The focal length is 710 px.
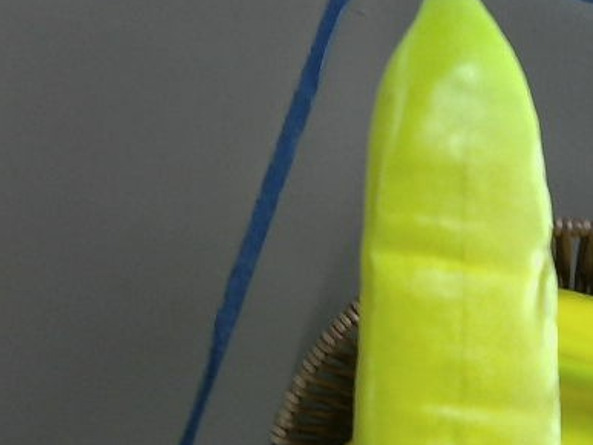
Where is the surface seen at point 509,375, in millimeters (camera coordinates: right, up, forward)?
(31, -23, 103)

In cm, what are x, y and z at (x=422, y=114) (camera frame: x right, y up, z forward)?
(2.1, 1.8, 11.4)

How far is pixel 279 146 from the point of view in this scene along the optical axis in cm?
32.7

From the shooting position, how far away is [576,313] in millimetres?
241

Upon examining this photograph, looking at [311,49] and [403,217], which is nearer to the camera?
[403,217]

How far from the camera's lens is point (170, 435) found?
1.083ft

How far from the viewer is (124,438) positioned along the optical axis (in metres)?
0.335

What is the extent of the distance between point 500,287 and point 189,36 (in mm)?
267

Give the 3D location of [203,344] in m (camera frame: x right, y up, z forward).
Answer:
(-0.042, -0.055, 0.329)

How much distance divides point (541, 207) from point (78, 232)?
0.905ft

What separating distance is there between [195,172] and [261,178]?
0.032 meters

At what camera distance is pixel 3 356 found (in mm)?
353

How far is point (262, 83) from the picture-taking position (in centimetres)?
33.1

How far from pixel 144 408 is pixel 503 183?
0.261 meters

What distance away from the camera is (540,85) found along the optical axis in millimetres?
300

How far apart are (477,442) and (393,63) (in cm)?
6.5

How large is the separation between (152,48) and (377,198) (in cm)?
25.7

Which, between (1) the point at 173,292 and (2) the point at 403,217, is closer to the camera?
(2) the point at 403,217

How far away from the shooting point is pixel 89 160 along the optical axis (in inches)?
13.75

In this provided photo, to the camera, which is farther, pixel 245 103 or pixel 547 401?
pixel 245 103

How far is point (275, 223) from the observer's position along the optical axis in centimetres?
32.5
